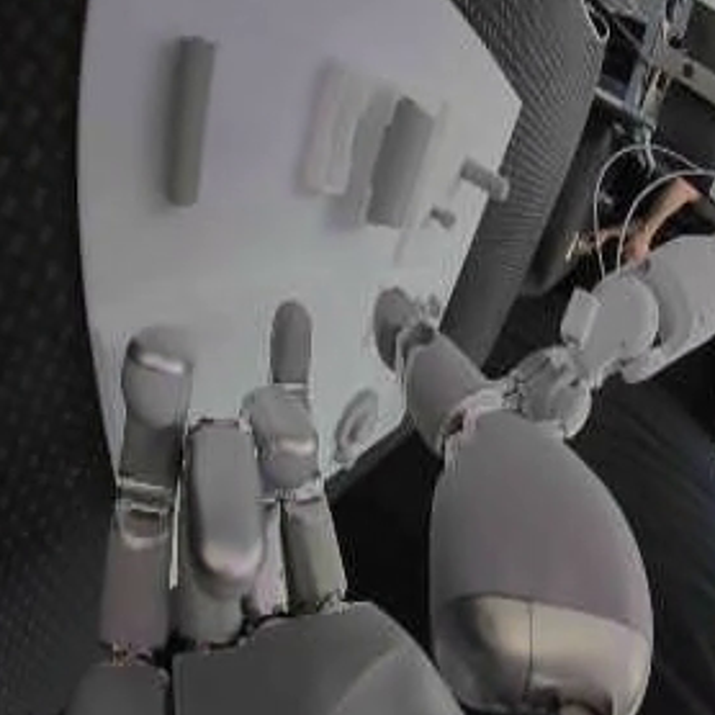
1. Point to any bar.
(191, 117)
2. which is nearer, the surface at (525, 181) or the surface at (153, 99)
surface at (153, 99)
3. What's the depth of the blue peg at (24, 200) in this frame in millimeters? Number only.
No blue peg in this image.
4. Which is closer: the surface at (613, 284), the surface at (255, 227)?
surface at (255, 227)
